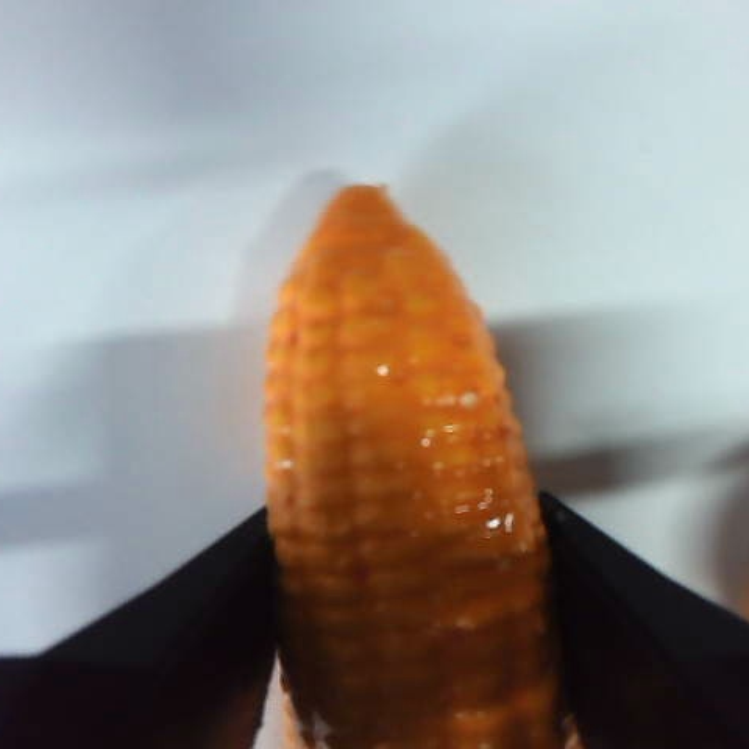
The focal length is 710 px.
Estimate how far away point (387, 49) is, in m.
0.144
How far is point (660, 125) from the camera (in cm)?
15.3
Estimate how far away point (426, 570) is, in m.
0.096
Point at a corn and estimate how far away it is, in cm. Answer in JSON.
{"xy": [418, 638], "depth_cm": 9.6}
